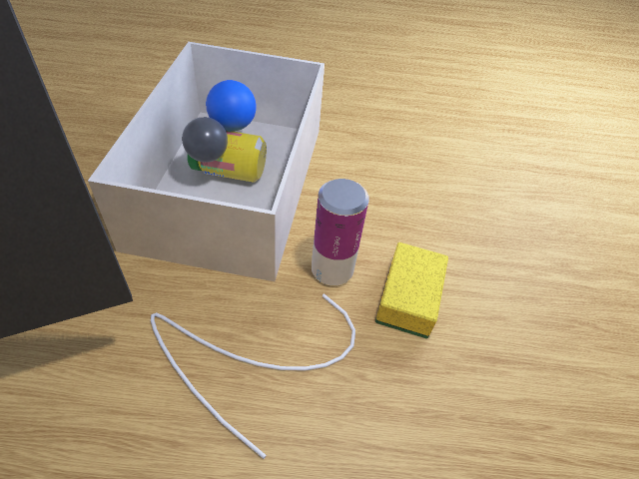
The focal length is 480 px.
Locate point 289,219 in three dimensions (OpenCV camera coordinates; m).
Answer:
(-0.038, -0.026, 0.606)

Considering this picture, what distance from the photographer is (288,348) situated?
1.728ft

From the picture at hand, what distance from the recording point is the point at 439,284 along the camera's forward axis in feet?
1.791

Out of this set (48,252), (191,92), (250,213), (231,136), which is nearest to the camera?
(48,252)

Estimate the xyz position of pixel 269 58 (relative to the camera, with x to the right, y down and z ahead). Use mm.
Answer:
(-72, -259, 686)

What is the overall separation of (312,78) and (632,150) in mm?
549

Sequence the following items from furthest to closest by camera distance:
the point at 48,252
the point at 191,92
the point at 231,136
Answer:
the point at 191,92 → the point at 231,136 → the point at 48,252

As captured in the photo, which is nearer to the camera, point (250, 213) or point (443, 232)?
point (250, 213)

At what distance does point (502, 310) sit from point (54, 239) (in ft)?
1.575

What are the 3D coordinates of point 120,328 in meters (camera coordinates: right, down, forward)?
(-0.219, 0.098, 0.528)

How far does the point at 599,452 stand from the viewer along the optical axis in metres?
0.478

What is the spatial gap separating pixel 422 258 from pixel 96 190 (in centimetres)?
37.1

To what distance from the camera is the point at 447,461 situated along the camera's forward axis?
18.22 inches

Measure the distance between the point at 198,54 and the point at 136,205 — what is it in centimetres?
29.7

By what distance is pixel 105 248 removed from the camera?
15.38 inches

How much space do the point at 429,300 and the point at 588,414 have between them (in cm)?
19.9

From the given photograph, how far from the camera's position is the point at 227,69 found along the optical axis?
0.712 meters

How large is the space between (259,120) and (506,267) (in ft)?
1.427

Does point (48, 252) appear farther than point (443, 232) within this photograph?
No

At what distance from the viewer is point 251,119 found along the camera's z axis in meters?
0.646

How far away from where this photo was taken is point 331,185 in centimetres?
50.3

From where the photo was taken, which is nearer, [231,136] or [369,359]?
[369,359]

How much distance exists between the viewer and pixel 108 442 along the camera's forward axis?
45.2 centimetres
